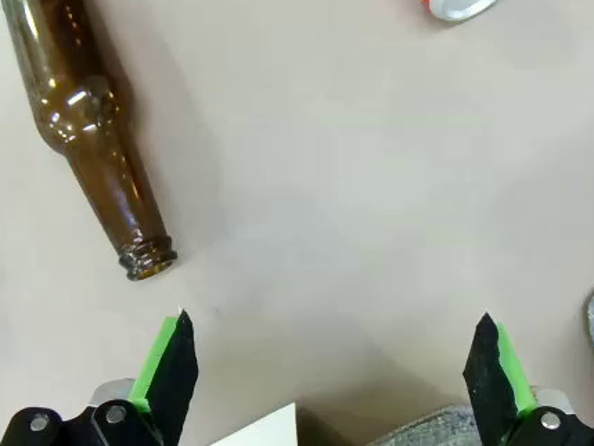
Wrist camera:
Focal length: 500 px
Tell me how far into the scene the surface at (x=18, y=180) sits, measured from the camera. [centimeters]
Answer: Approximately 27.3 cm.
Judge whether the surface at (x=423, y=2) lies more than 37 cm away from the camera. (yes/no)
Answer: No.
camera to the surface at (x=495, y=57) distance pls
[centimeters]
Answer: Approximately 23.6 cm.
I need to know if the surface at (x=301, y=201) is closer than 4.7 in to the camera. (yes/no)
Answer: No.
